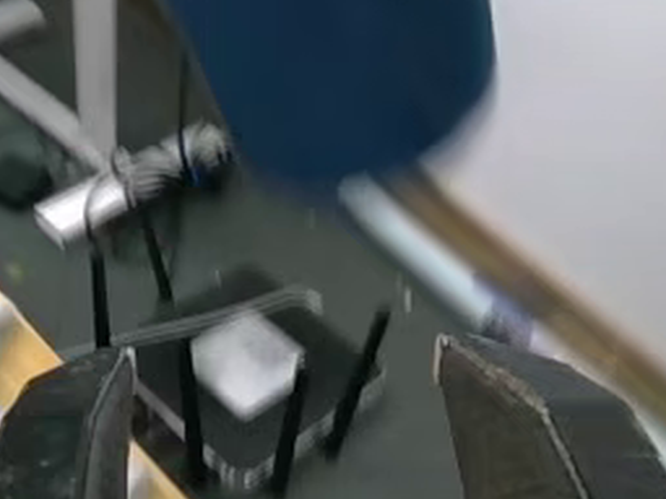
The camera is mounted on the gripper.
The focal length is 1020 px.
Q1. In three-dimensional space, how far apart are point (604, 458) and point (474, 453)?
A1. ~0.9 inches

Q2. From the camera's point of view, which is nearer: point (331, 414) or point (604, 458)?
A2. Point (604, 458)

Q3. How far into the scene is point (503, 484), counting from the camera?
A3. ~3.5 inches

Q4. Using depth, how far is point (331, 414) from point (248, 482)?
A4. ~4.7 inches

Q5. Please verify whether the lens is less than 1 inch from point (513, 484).
A5. No

Q6. Guess how far point (180, 417) is from the lens.
A6. ~39.4 inches

Q7. Is it point (248, 482) or point (474, 453) that's closer to the camera?
A7. Point (474, 453)

